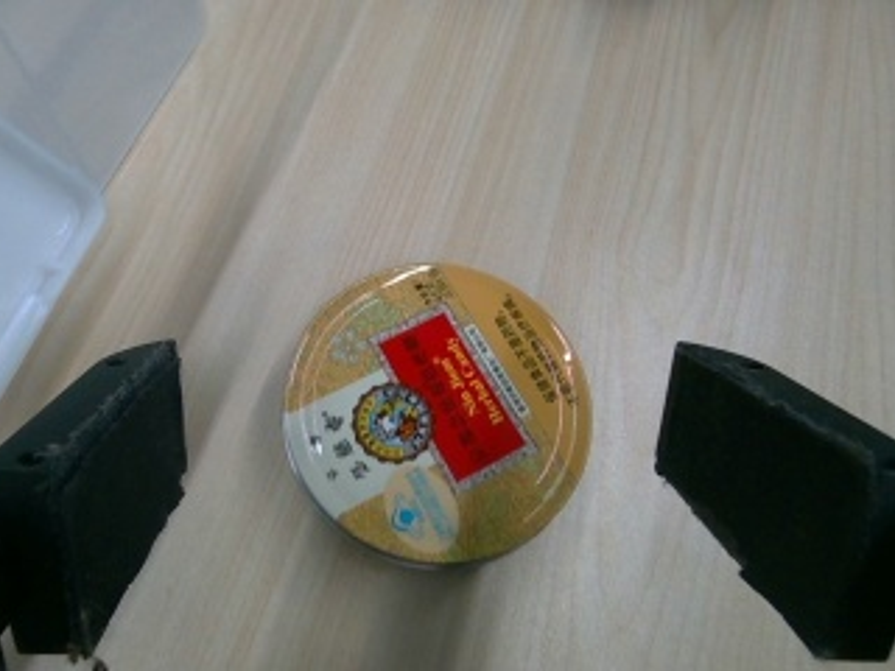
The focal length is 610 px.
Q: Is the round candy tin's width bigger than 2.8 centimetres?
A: Yes.
